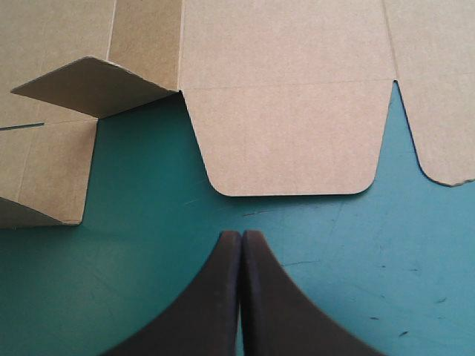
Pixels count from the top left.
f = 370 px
Along the gripper's pointing direction, how far is the fingertip plane from the cut brown cardboard box at (284, 81)?
~22.7 cm
is it lined up with the cut brown cardboard box at (284, 81) within 2.4 cm or not
no
